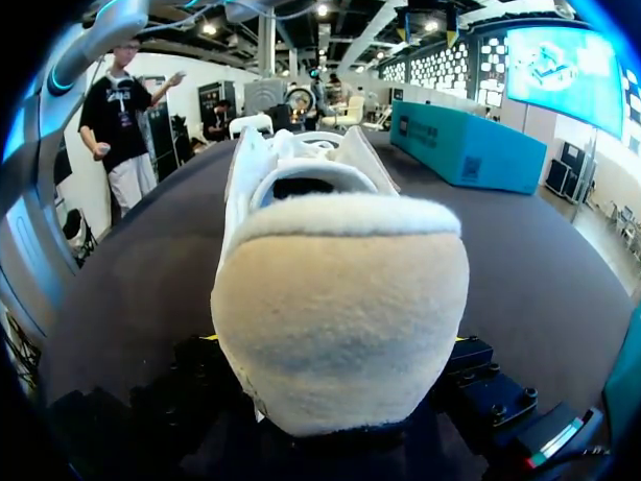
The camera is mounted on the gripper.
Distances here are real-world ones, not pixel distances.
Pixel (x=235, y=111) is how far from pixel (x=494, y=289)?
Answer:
4.55 metres
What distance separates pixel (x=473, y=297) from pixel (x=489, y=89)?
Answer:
6.43 metres
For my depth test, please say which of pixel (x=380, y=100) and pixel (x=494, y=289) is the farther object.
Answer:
pixel (x=380, y=100)
